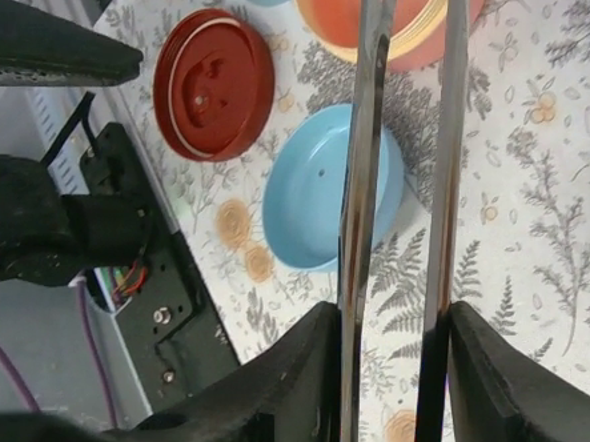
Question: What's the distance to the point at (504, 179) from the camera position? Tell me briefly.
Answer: Somewhere near 32.7 centimetres.

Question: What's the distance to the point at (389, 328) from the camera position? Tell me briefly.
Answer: Somewhere near 38.0 centimetres.

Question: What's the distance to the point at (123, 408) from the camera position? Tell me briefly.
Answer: Somewhere near 57.1 centimetres.

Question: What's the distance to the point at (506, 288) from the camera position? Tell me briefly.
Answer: Somewhere near 32.7 centimetres.

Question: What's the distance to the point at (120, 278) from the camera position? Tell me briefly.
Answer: Somewhere near 56.3 centimetres.

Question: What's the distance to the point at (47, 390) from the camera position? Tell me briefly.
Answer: Somewhere near 65.8 centimetres.

